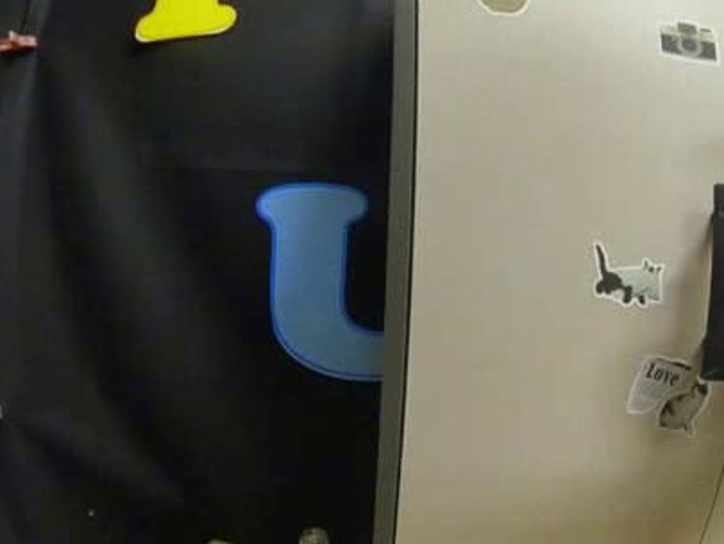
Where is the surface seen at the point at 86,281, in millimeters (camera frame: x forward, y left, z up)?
(893, 467, -13)

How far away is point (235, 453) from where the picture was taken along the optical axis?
2.810 ft

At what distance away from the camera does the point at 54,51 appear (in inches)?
35.51

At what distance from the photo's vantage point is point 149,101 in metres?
0.870

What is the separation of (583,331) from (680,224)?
0.112 m

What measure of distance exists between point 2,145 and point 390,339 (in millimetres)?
910

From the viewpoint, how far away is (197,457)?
0.869 meters

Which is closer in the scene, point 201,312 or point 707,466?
point 707,466

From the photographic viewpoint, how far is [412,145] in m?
0.395

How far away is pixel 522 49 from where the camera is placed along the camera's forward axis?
0.379 metres

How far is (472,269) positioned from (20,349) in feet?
2.964

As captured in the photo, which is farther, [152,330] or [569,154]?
[152,330]

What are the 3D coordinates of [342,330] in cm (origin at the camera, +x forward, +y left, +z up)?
(81.9, 2.8, -9.5)

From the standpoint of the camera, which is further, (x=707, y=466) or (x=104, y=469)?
(x=104, y=469)

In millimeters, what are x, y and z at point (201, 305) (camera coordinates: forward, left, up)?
(859, 249, -56)

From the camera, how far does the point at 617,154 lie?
14.46 inches

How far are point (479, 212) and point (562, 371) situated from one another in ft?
0.459

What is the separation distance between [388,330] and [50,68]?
92.1cm

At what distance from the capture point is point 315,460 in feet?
2.731

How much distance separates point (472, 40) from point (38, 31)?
0.947m

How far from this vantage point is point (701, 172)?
35.3 centimetres
